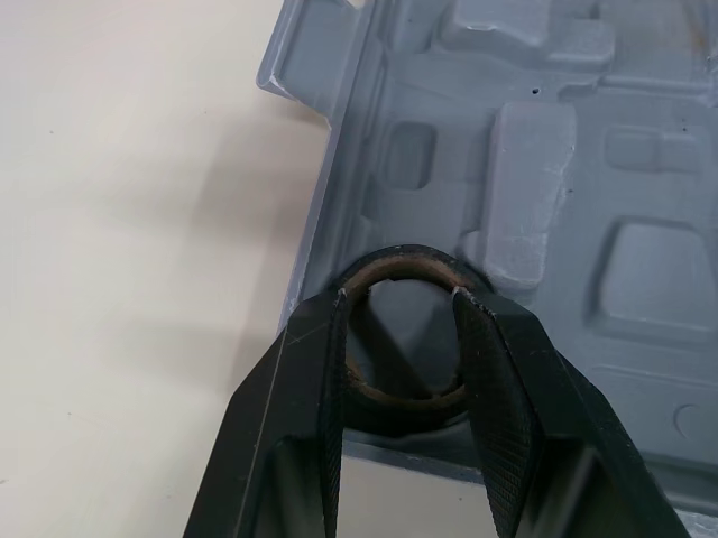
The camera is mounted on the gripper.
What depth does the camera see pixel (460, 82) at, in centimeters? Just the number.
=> 13.2
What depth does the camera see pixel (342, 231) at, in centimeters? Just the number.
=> 11.3
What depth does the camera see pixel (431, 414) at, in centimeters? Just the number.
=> 9.4
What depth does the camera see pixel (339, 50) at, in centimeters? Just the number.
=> 12.6
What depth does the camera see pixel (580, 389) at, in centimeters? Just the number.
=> 6.3
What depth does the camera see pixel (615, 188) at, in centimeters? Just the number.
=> 11.6
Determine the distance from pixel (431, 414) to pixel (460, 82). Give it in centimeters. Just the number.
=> 9.6
